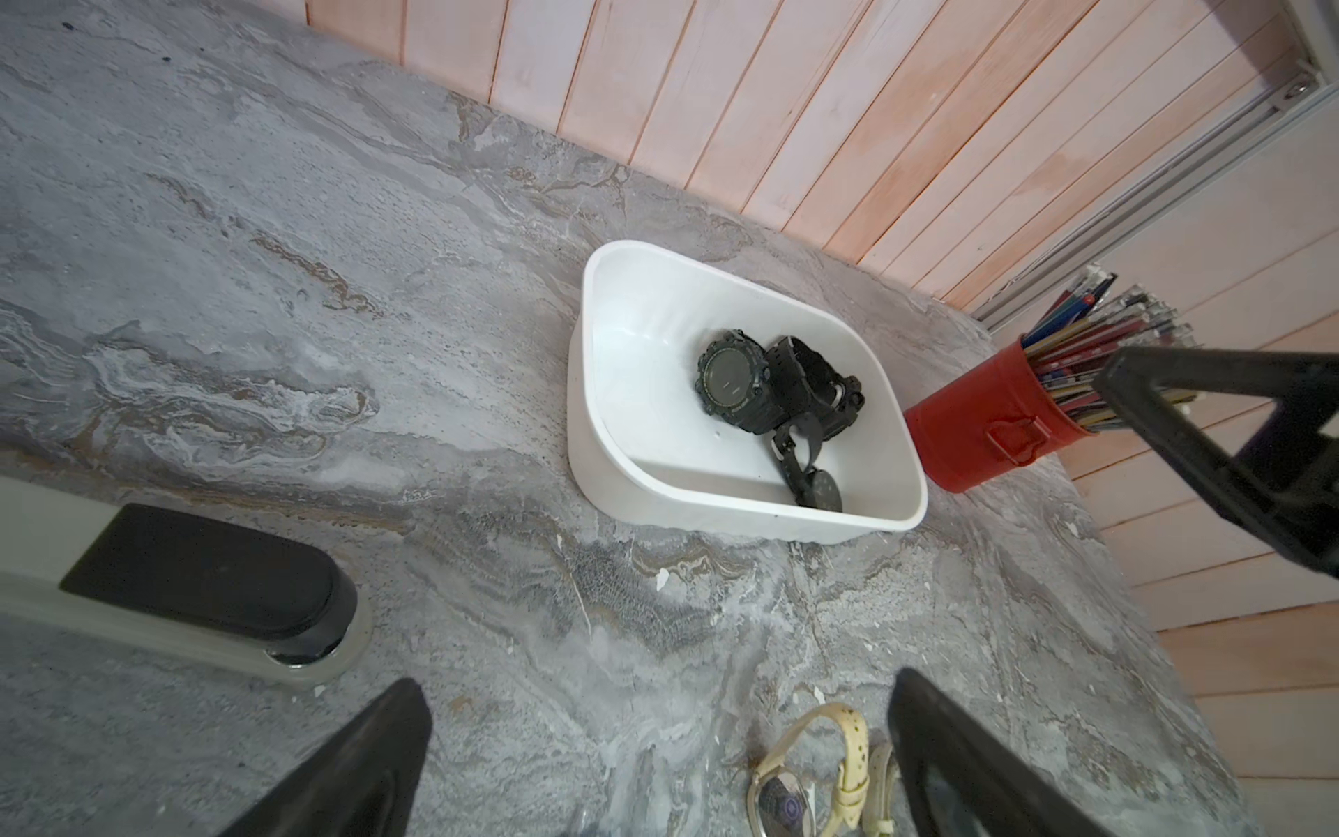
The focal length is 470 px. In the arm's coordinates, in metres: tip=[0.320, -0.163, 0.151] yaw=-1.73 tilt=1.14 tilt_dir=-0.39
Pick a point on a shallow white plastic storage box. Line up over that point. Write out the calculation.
Shallow white plastic storage box: at (648, 315)
Spot straight below the gripper: (508, 738)
Offset right in the image ≈ 0.048 m
Offset up in the image ≈ 0.233 m
Image right, in the arm's axes = (cos(yaw), sin(yaw)) = (cos(-1.73), sin(-1.73)) = (-0.159, -0.987)
Image up, in the arm's axes = (-sin(yaw), cos(yaw)) = (0.987, -0.159)
Move = offset right * image right + offset up * image up = 0.048 * (-0.159, -0.987) + 0.233 * (0.987, -0.159) = (0.222, -0.084) m
Goal = tip + move = (0.320, -0.163) + (0.222, -0.084) = (0.542, -0.247) m
Length of the move = sqrt(0.222^2 + (-0.084)^2) = 0.237 m
Lined up already (within 0.02 m)? 0.237 >= 0.02, so no
